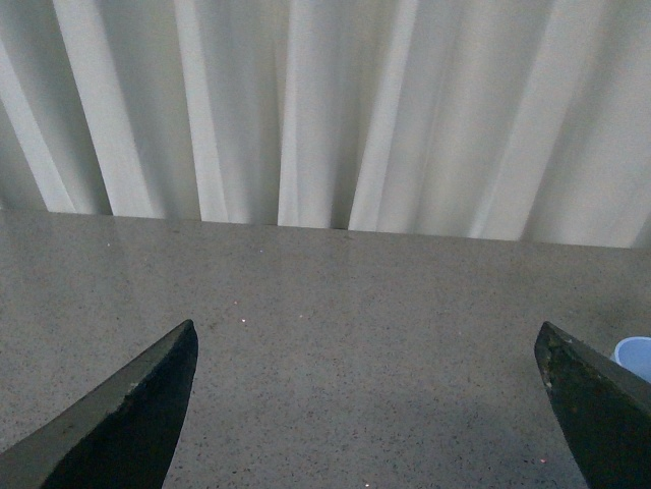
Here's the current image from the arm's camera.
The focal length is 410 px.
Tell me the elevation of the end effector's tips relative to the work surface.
The tips are 263mm up.

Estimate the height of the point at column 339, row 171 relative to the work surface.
It's 97mm up.

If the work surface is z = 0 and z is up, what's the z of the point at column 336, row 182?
It's 80mm up.

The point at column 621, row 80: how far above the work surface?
Its height is 255mm.

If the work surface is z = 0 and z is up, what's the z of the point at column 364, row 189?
Its height is 80mm.

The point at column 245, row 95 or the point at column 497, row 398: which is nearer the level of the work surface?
It's the point at column 497, row 398.

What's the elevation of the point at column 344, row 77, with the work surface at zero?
It's 239mm up.

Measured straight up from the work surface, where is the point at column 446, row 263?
Its height is 0mm.

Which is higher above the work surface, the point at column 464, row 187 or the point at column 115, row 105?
It's the point at column 115, row 105.

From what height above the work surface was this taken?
The camera is at 335mm.

